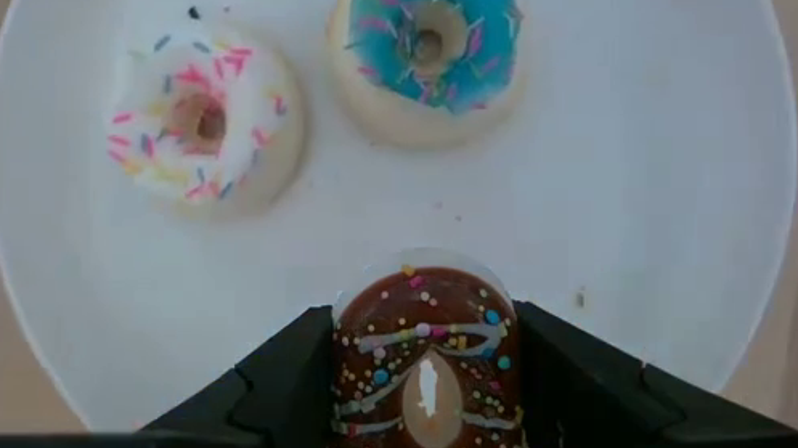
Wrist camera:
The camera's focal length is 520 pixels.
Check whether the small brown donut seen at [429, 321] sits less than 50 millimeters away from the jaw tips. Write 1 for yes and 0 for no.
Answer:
1
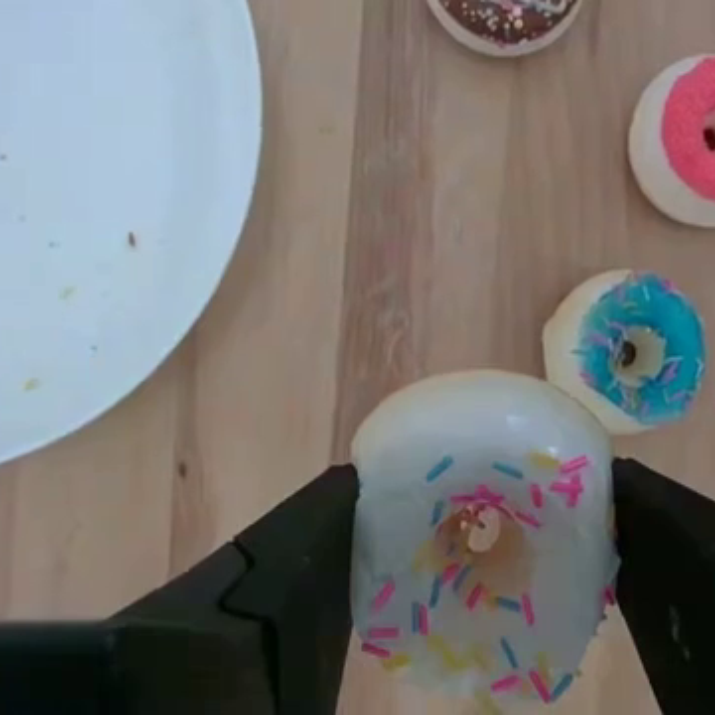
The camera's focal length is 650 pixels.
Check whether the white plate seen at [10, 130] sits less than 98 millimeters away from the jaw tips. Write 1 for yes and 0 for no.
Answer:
0
